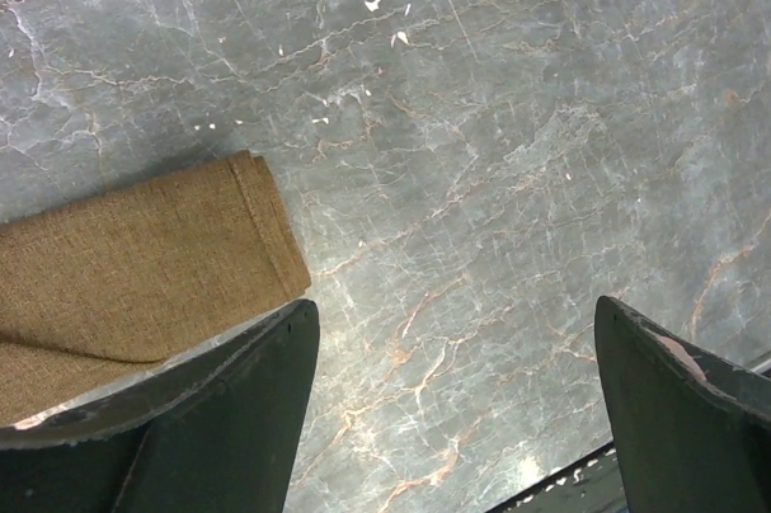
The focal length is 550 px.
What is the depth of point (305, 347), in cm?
13.5
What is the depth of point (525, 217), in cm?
39.4
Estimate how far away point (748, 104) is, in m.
0.525
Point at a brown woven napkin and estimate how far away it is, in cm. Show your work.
Position in the image: (69, 296)
Opposite edges: (66, 207), (117, 377)
Size in pixels = √((117 − 66)² + (377 − 207)²) = 177 px
Actual size ≈ 8.0 cm
Depth = focal length × actual size / size in pixels = 550 × 8.0 / 177 = 24.9 cm
